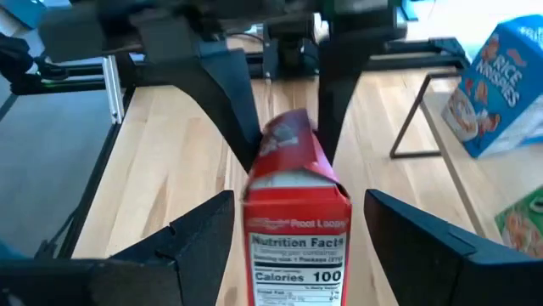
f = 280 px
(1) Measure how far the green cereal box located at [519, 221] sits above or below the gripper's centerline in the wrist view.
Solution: 8 cm down
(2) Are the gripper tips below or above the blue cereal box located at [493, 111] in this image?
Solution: Below
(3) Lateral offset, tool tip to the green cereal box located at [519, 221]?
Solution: 20 cm right
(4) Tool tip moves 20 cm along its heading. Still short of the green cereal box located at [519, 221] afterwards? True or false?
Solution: False
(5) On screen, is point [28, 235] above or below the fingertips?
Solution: Below
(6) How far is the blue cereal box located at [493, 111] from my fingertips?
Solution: About 26 cm
